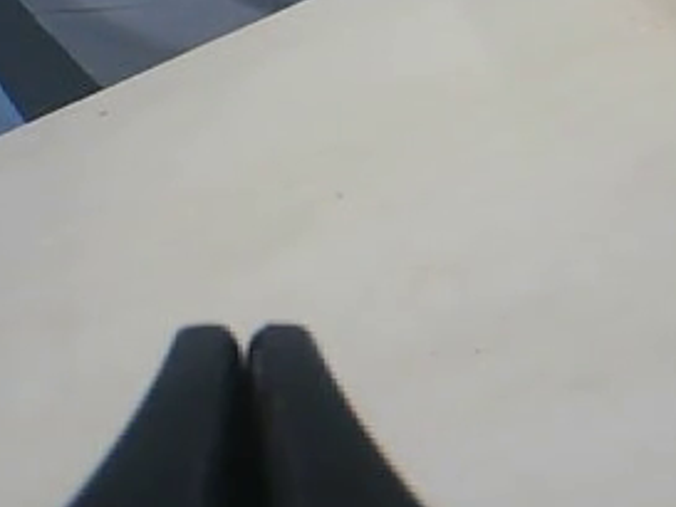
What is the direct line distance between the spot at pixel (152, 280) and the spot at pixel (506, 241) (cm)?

16.1 centimetres

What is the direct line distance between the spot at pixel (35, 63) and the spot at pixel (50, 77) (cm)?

1.8 centimetres

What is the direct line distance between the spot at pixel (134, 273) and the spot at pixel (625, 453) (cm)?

24.7 centimetres

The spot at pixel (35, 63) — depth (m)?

1.006 metres

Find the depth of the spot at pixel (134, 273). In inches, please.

21.1 inches

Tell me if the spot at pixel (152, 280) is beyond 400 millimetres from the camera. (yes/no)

Yes

